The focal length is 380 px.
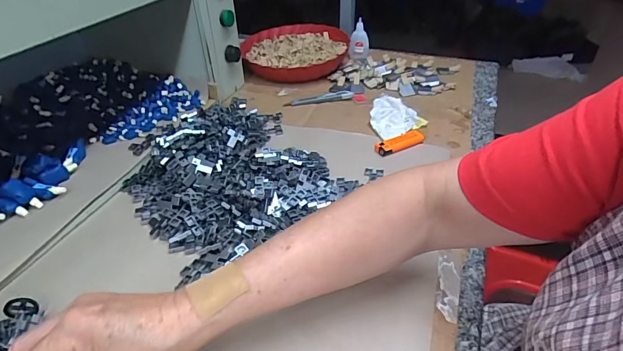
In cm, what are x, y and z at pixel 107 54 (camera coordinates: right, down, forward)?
(-38.1, -22.6, 71.6)

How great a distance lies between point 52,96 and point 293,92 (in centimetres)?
41.5

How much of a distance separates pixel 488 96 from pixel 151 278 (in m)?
0.669

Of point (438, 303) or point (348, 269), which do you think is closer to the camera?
point (348, 269)

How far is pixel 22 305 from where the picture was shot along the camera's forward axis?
1.213ft

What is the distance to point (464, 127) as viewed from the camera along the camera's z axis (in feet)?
2.067

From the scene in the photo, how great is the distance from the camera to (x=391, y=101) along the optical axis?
663 millimetres

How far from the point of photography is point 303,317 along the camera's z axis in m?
0.363

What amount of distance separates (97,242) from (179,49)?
382mm

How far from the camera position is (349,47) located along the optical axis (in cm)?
85.9

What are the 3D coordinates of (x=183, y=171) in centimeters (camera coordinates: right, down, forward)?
(-17.4, -0.5, 51.9)

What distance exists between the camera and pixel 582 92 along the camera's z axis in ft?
7.908

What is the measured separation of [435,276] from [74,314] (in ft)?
1.086

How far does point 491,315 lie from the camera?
0.465 metres

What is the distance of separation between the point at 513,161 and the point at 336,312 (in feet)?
0.692

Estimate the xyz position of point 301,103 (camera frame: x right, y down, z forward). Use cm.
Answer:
(-1.9, -13.4, 71.4)

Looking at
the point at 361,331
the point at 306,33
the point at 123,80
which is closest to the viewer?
the point at 361,331

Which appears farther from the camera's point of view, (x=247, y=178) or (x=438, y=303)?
(x=247, y=178)

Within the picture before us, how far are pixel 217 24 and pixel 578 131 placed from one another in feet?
1.938

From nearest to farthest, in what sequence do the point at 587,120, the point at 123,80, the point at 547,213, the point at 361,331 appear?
1. the point at 587,120
2. the point at 547,213
3. the point at 361,331
4. the point at 123,80

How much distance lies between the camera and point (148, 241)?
1.509ft

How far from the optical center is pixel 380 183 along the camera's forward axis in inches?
13.41

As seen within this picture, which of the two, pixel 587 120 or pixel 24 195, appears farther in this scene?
pixel 24 195
